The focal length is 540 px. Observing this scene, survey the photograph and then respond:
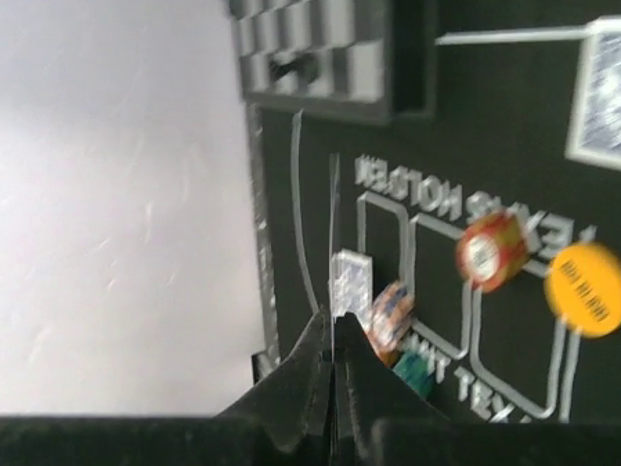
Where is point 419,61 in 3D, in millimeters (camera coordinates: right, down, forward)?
(70, -110, 348)

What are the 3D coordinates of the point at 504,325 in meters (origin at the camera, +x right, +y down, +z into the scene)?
(0.122, 0.059, 0.335)

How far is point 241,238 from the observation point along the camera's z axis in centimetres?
86.0

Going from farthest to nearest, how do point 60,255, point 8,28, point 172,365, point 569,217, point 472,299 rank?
point 172,365
point 60,255
point 8,28
point 472,299
point 569,217

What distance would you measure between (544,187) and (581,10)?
0.289ft

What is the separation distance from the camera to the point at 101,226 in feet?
2.517

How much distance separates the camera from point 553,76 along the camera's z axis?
10.56 inches

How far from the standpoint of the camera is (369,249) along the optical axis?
48.3 cm

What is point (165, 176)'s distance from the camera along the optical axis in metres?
0.782

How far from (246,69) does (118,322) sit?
0.448 m

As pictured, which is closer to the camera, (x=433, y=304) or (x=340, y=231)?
(x=433, y=304)

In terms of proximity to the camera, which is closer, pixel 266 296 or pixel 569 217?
pixel 569 217

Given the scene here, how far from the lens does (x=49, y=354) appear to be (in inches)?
31.29

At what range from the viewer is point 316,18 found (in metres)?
0.415

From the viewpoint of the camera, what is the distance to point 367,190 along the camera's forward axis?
1.537 feet

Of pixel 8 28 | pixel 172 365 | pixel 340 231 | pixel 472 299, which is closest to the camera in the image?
pixel 472 299

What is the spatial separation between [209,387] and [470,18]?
0.772 m

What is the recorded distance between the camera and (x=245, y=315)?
2.988ft

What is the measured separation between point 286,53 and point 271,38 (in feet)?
0.126

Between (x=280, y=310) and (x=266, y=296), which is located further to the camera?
(x=266, y=296)

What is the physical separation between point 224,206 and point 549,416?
0.607 meters

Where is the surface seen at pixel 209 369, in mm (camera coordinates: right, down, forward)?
(-169, 230, 914)

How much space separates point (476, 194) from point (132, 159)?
0.549 metres
